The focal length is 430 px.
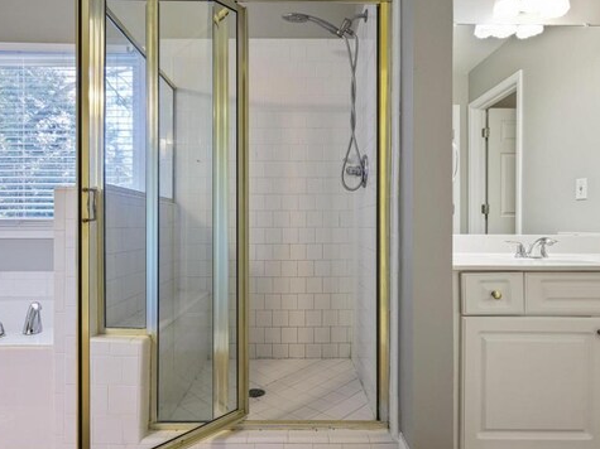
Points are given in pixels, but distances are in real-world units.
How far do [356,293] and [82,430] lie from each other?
168 cm

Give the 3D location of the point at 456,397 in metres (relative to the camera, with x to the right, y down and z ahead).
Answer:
(0.61, 0.67, 1.64)

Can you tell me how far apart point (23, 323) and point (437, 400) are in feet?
7.62

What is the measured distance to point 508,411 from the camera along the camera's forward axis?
164 cm

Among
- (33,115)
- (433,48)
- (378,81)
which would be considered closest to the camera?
(433,48)

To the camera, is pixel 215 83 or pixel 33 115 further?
pixel 33 115

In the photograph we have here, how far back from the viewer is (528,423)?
164 cm

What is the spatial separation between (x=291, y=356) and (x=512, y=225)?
5.17 ft

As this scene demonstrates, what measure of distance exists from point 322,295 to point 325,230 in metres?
0.44

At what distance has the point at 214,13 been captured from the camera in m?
1.74

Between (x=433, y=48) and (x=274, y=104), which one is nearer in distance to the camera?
(x=433, y=48)

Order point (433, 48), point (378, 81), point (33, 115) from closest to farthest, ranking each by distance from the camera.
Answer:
point (433, 48) → point (378, 81) → point (33, 115)

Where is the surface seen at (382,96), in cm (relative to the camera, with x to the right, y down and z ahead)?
(35, -54, 179)

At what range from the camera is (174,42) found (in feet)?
5.52

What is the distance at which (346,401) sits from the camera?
207cm

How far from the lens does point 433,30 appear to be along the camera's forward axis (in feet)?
5.00

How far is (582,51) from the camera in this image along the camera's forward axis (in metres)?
2.19

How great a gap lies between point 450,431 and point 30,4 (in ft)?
10.9

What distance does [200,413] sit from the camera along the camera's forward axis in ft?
5.54

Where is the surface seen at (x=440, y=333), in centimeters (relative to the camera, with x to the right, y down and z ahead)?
(51, 40, 153)

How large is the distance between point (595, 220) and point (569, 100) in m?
0.64

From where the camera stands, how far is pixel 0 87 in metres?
2.69

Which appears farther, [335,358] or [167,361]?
[335,358]
